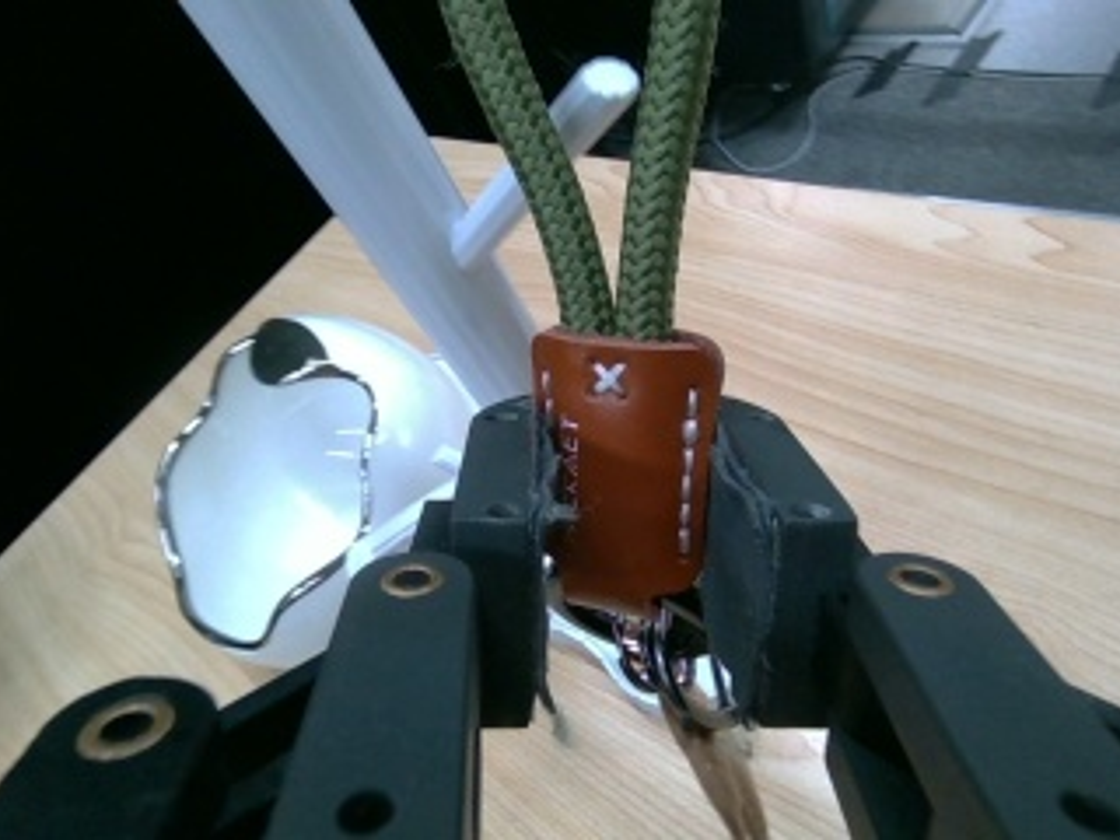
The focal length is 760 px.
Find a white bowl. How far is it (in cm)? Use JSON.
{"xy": [316, 453], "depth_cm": 34.0}
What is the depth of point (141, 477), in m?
0.471
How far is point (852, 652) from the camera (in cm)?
7.5
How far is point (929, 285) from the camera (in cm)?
32.8
